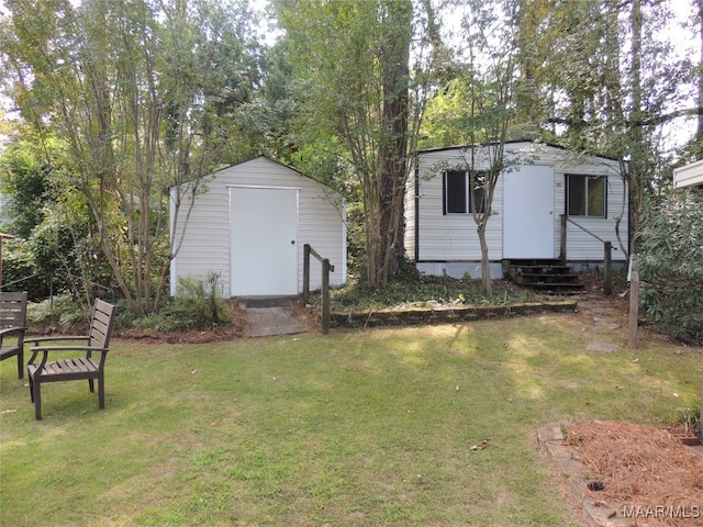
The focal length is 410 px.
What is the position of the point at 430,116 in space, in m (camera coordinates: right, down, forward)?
(1.50, -2.81, 7.91)

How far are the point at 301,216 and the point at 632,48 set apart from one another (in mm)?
6617

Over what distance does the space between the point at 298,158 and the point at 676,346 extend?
767cm

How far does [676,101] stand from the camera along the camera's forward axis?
7172 millimetres

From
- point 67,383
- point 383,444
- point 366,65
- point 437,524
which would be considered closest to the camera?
point 437,524

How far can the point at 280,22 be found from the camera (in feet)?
25.7

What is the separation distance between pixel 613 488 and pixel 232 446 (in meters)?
2.41

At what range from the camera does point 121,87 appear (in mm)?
5902

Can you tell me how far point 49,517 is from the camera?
218 centimetres

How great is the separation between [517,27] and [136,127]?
6.31 metres

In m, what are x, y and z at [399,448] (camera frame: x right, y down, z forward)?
(0.34, 1.31, 2.93)

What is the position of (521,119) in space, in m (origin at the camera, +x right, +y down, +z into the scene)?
(3.39, -2.88, 8.24)

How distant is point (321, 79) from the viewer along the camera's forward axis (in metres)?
6.77

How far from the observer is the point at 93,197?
262 inches

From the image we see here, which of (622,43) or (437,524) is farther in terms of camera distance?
(622,43)

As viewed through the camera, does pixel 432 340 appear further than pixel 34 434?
Yes

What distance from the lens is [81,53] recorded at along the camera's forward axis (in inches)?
222

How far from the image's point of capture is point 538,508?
2277mm

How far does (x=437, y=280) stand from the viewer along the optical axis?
29.5 feet

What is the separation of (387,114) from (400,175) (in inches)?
47.2

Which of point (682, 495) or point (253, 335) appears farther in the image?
point (253, 335)

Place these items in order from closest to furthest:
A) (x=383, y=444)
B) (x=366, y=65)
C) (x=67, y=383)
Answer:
1. (x=383, y=444)
2. (x=67, y=383)
3. (x=366, y=65)

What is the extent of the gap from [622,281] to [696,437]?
768 cm
